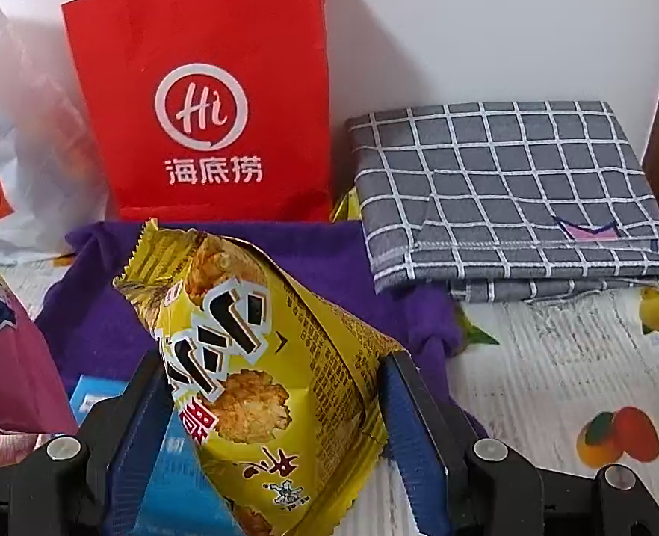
Euclidean distance the purple cloth at 329,272 to the yellow snack bag at 269,399 (cm): 33.9
camera range to the folded checked cloth at 508,190 (cm): 43.9
straight-line distance the point at 391,218 to the point at 338,282 (cm): 7.5
larger camera distance the yellow snack bag at 269,399 or the purple cloth at 329,272: purple cloth
real distance the folded checked cloth at 508,190 to the point at 260,353 (cm): 41.3
